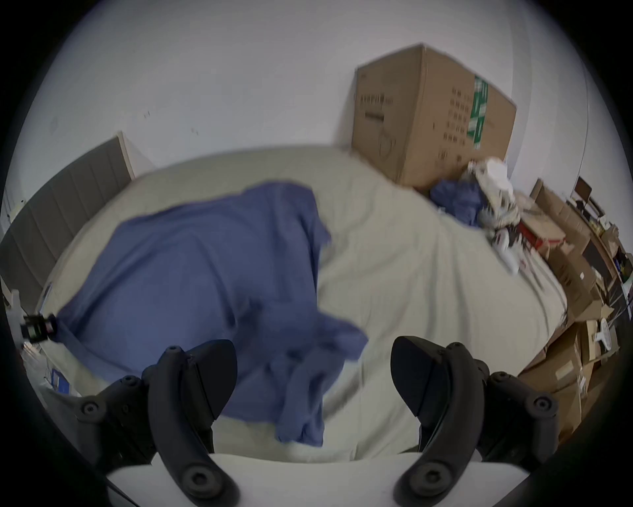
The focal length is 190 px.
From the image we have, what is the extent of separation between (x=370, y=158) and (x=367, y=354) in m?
0.794

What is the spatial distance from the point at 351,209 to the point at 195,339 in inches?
15.57

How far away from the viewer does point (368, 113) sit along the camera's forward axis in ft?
2.239

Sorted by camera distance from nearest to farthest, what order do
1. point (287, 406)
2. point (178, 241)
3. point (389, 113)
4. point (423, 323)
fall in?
point (287, 406)
point (423, 323)
point (178, 241)
point (389, 113)

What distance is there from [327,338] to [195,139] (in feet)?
4.030

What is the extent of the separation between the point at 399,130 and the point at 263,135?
0.751m

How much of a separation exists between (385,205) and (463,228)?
0.751 feet

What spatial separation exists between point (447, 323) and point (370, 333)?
12.4cm

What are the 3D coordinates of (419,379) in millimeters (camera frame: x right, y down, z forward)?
(48, 58, 66)

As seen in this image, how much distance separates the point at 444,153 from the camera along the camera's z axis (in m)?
0.474

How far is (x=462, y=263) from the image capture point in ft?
1.016

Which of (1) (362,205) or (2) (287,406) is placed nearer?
(2) (287,406)

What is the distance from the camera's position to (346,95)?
0.786 meters

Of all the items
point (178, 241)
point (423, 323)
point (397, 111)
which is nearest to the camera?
point (423, 323)

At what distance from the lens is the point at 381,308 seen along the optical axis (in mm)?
243

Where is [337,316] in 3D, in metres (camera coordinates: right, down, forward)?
(0.027, 0.081, 0.235)

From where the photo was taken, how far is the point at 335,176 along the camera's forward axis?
22.31 inches

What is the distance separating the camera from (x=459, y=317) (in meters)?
0.226

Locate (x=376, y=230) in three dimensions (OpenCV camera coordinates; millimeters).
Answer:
(123, -49, 370)

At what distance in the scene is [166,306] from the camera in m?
0.221

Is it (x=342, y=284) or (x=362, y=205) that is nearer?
(x=342, y=284)

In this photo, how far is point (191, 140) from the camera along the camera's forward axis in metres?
0.815

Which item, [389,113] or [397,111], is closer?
[397,111]
